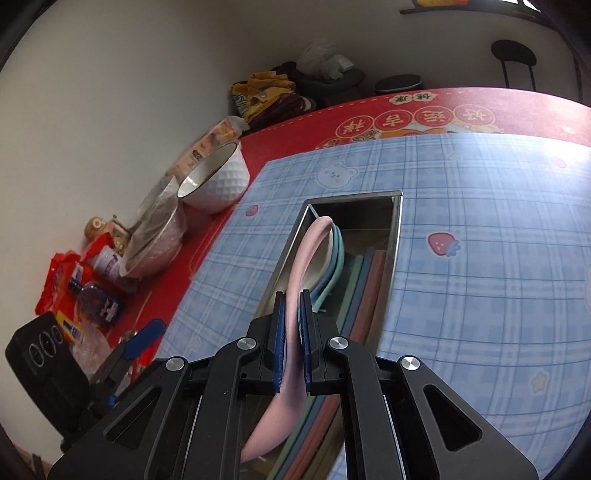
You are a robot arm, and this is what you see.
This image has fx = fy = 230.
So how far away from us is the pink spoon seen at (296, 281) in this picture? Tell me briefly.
In camera coordinates, the pink spoon seen at (296, 281) has a depth of 124 millimeters.

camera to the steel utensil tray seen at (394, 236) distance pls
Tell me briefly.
The distance from the camera to the steel utensil tray seen at (394, 236) is 148 millimeters.

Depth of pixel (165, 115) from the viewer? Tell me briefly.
The z-distance from the camera to pixel (165, 115) is 613 millimeters.

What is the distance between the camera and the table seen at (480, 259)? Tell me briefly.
The camera sees the table seen at (480, 259) at a depth of 136 millimeters.

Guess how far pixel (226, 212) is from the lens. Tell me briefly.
The range from the camera to pixel (226, 212) is 391 millimeters.

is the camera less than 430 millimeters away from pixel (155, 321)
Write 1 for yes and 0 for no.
1

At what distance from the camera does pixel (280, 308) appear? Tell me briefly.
The distance between the lens and pixel (280, 308) is 104 millimeters.

